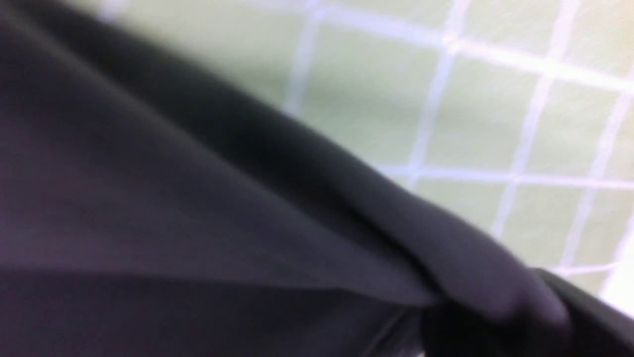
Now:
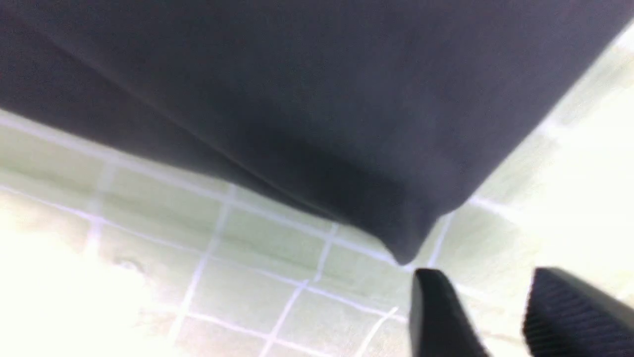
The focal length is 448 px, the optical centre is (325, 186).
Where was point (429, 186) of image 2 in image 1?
out of view
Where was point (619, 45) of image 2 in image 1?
out of view
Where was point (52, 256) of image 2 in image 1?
out of view
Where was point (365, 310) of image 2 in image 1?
out of view
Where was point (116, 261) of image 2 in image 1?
out of view
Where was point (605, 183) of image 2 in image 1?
out of view
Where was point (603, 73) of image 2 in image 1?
out of view
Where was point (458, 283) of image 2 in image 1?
out of view
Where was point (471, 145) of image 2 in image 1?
out of view
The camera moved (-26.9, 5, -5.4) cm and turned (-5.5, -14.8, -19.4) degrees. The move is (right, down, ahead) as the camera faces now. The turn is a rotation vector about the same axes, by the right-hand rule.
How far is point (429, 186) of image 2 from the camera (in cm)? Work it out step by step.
In image 1: out of view, so can't triangulate
Estimated depth ≈ 19.0 cm
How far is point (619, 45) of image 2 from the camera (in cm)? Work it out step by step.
In image 1: out of view, so can't triangulate
Estimated depth ≈ 16.8 cm
